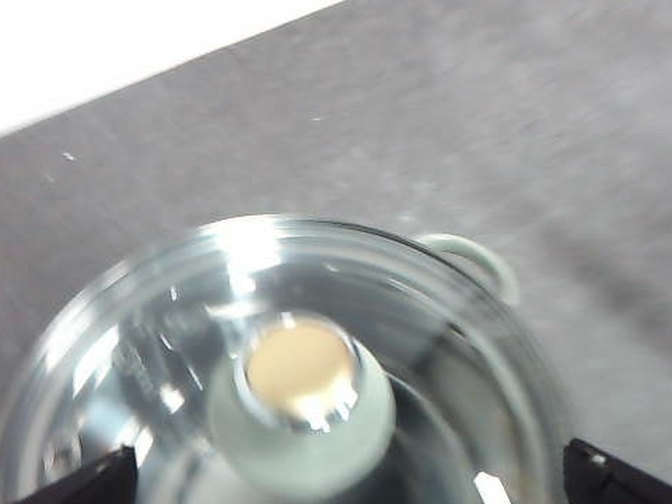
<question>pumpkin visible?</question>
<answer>No.</answer>
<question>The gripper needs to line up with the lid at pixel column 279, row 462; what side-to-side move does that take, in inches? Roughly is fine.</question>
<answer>Roughly 1 inch left.</answer>
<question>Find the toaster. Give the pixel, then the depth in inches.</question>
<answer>I can't tell, because I don't see any toaster.</answer>
